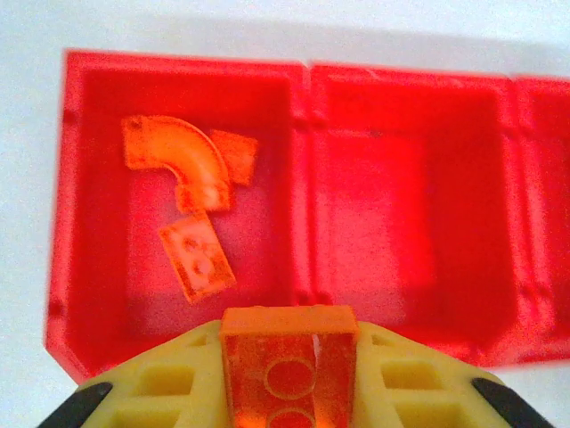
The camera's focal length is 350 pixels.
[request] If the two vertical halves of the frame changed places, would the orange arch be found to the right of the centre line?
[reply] Yes
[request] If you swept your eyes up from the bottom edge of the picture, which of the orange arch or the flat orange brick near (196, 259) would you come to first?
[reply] The flat orange brick
